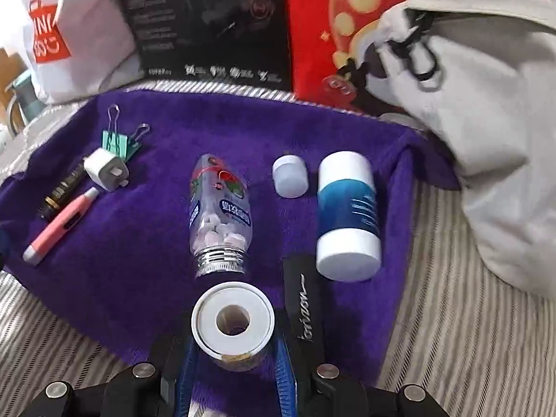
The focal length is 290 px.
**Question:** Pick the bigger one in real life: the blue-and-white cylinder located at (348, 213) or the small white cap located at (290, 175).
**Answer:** the blue-and-white cylinder

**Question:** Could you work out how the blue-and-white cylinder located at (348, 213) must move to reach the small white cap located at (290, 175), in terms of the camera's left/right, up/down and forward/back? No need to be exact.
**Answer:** left 24 mm / up 29 mm / forward 40 mm

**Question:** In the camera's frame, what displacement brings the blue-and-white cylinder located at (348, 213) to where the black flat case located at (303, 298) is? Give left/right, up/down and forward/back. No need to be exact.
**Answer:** left 24 mm / down 45 mm / forward 4 mm

